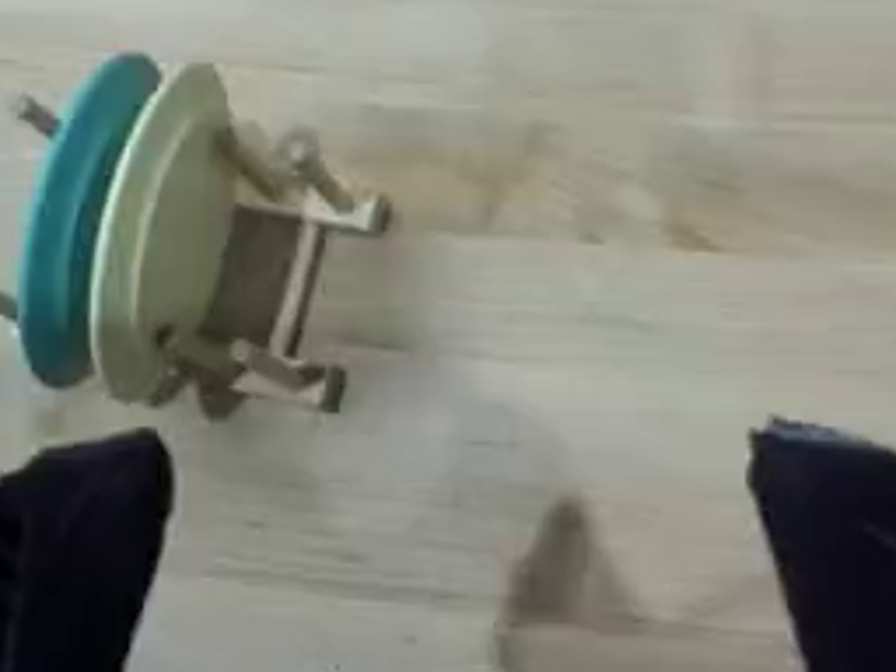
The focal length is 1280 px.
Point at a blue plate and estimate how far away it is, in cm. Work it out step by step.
Location: (113, 92)
Edges: (38, 375), (115, 59)
Size in the image = sqrt((115 - 38)**2 + (375 - 59)**2) = 325 px
Real size ~ 10.2 cm
Distance from the camera = focal length * real size / size in the image = 1280 * 10.2 / 325 = 40.2 cm
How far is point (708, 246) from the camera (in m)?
0.460
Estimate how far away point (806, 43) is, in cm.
46.8
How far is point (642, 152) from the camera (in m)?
0.471
